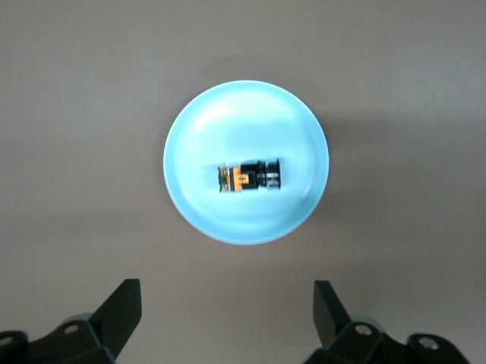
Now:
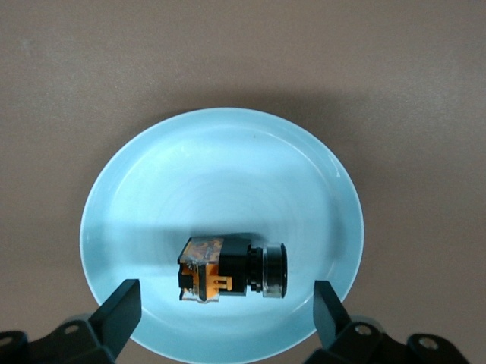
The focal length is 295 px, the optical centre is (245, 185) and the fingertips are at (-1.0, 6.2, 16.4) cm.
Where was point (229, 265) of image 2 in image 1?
[246, 169]
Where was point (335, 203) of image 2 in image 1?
[311, 138]
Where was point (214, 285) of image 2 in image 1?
[238, 181]
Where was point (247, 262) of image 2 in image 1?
[257, 168]
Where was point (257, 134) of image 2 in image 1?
[261, 97]
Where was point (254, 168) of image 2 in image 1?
[261, 118]
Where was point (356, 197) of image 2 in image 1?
[322, 134]
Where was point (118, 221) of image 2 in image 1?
[183, 155]
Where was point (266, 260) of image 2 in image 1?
[267, 167]
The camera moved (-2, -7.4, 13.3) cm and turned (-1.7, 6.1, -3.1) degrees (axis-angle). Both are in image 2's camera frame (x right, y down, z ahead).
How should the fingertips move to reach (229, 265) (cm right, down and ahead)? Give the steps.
Match in image 1: (246, 169)
Lens distortion: small
Corrected for the turn = (246, 169) rotated by (1.7, -6.1, 3.1) degrees = (216, 159)
Parallax in y = 159 - 265 = -106 px
Pixels from centre = 159 - 185 = -26 px
Depth = (focal length * move down - pixels from centre * move ahead) / parallax = (295 * (-7.4) - (-26) * 13.3) / (-106) = (-2183 - (-345.8)) / (-106) = -1837.2 / (-106) = 17.3 cm
Right of the camera = (x - centre x) * depth / focal length = (229 - 245) * 17.3 / 295 = -0.9 cm
Down from the camera = (y - centre y) * depth / focal length = (265 - 185) * 17.3 / 295 = 4.7 cm
From the fingertips = (right, down, depth) - fingertips = (-0.9, 4.7, 17.3) - (-1.0, 6.2, 16.4) = (0.1, -1.5, 0.9) cm
Would closing now pinch that exact spot? maybe
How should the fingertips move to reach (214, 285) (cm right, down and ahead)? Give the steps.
Match in image 1: (238, 181)
Lens distortion: small
Corrected for the turn = (238, 181) rotated by (1.7, -6.1, 3.1) degrees = (207, 171)
Parallax in y = 171 - 285 = -114 px
Pixels from centre = 171 - 185 = -14 px
Depth = (focal length * move down - pixels from centre * move ahead) / parallax = (295 * (-7.4) - (-14) * 13.3) / (-114) = (-2183 - (-186.2)) / (-114) = -1996.8 / (-114) = 17.5 cm
Right of the camera = (x - centre x) * depth / focal length = (214 - 245) * 17.5 / 295 = -1.8 cm
Down from the camera = (y - centre y) * depth / focal length = (285 - 185) * 17.5 / 295 = 5.9 cm
From the fingertips = (right, down, depth) - fingertips = (-1.8, 5.9, 17.5) - (-1.0, 6.2, 16.4) = (-0.8, -0.3, 1.1) cm
Would closing now pinch that exact spot? maybe
